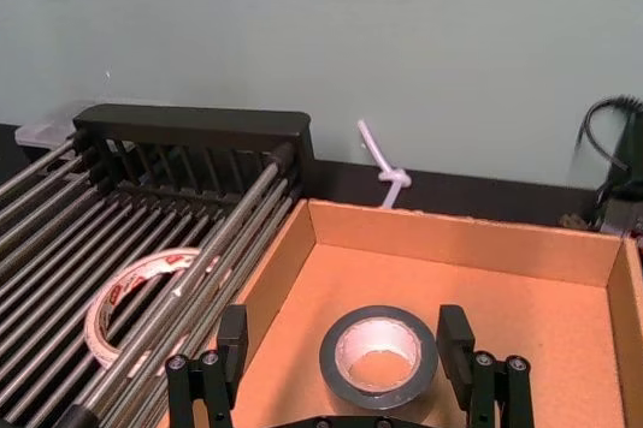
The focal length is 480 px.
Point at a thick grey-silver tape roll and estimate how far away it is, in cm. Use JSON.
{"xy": [378, 330], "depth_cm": 25.8}
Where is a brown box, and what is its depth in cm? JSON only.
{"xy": [555, 297], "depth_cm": 27.8}
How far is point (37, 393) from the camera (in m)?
0.269
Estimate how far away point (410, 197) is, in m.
0.378
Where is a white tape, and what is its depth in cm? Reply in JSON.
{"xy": [172, 260], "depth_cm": 32.5}
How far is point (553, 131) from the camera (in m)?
0.350
